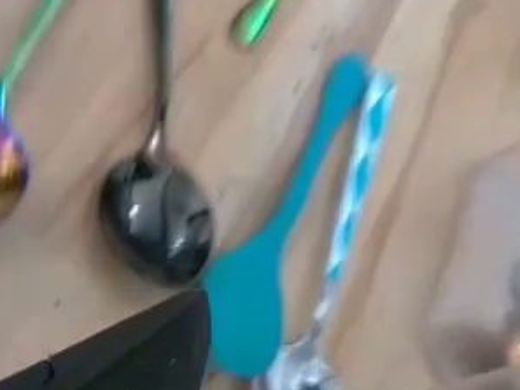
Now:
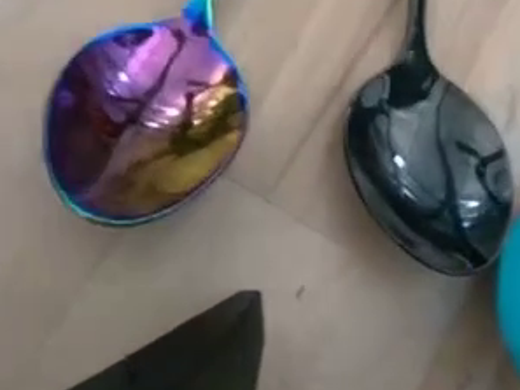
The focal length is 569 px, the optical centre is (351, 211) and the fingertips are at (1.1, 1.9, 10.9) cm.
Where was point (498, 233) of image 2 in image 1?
[198, 264]
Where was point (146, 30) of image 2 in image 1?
out of view
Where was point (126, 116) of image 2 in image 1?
out of view
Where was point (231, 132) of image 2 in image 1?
[16, 187]
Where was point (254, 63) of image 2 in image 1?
[36, 141]
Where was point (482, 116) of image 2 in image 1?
[197, 189]
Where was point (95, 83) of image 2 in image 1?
out of view
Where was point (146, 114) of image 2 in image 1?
out of view
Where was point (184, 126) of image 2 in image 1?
out of view
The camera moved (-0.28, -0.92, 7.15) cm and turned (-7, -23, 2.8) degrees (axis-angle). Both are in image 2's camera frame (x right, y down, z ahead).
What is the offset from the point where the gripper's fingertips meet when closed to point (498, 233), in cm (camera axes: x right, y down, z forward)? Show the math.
In image 1: (198, 264)
Lens distortion: small
Corrected for the turn = (198, 264) rotated by (7, 23, -2.8) degrees = (432, 195)
Shift in x = 432 - 498 = -66 px
Pixels from centre = 432 - 351 = 81 px
Depth = (focal length * move right - pixels from centre * move ahead) / shift = (569 * (-0.28) - 81 * 7.15) / (-66) = (-159.32 - 579.15) / (-66) = -738.47 / (-66) = 11.2 cm
Right of the camera = (x - centre x) * depth / focal length = (498 - 351) * 11.2 / 569 = 2.9 cm
Down from the camera = (y - centre y) * depth / focal length = (233 - 211) * 11.2 / 569 = 0.4 cm
Offset = (right, down, depth) - fingertips = (2.9, 0.4, 11.2) - (1.1, 1.9, 10.9) = (1.8, -1.5, 0.3) cm
Is that point where the fingertips would close? maybe
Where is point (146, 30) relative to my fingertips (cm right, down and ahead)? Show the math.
In image 1: out of view, so can't triangulate
Depth: about 10.5 cm
Right of the camera = (x - centre x) * depth / focal length = (146 - 351) * 10.5 / 569 = -3.8 cm
Down from the camera = (y - centre y) * depth / focal length = (30 - 211) * 10.5 / 569 = -3.3 cm
Offset = (right, down, depth) - fingertips = (-3.8, -3.3, 10.5) - (1.1, 1.9, 10.9) = (-4.9, -5.2, -0.4) cm
Is that point where the fingertips would close? no
